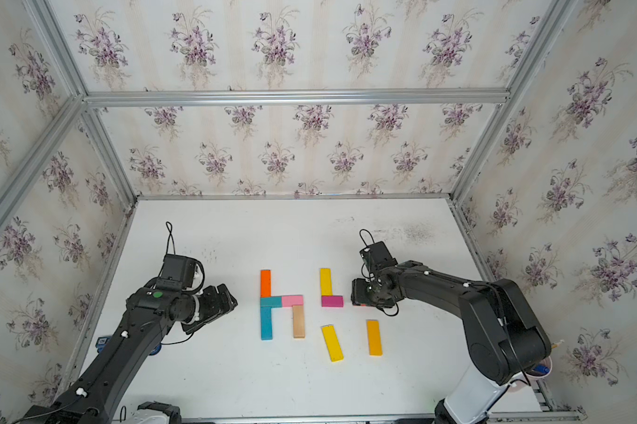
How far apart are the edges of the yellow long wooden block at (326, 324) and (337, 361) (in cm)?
9.6
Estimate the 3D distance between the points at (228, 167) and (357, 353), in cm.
71.9
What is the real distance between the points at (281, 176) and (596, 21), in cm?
87.1
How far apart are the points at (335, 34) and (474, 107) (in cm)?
48.0
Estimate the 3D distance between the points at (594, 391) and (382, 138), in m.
0.829
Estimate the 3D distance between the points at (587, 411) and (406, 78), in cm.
92.0
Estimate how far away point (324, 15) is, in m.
0.840
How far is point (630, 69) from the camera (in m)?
0.674
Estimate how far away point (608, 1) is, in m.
0.711
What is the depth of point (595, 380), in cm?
74.7
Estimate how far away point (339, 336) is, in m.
0.910
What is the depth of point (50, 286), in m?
0.860
